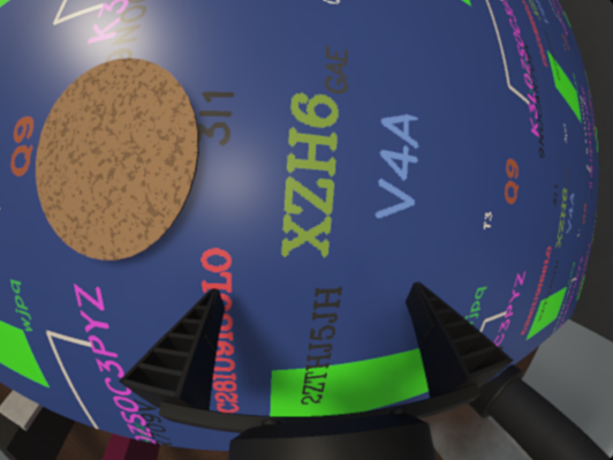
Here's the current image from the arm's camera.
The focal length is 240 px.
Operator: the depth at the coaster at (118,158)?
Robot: 9cm
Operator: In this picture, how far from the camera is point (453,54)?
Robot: 12cm
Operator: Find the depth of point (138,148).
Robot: 9cm
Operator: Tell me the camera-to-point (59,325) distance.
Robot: 9cm
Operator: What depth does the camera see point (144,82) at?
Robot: 8cm
